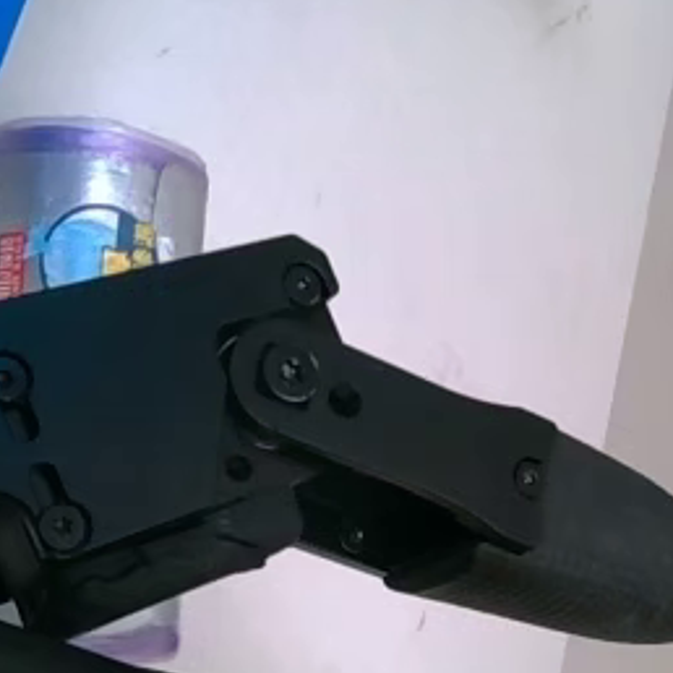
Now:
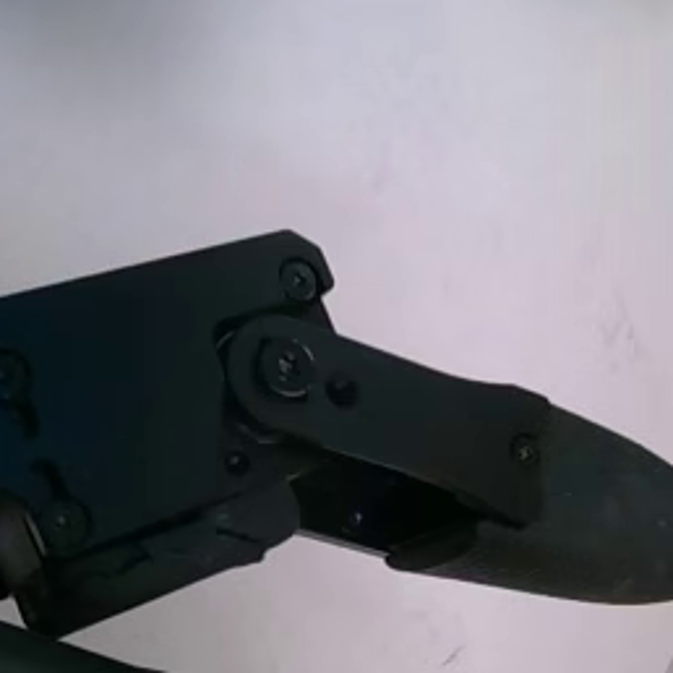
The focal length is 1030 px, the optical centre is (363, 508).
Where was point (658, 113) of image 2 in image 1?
[438, 170]
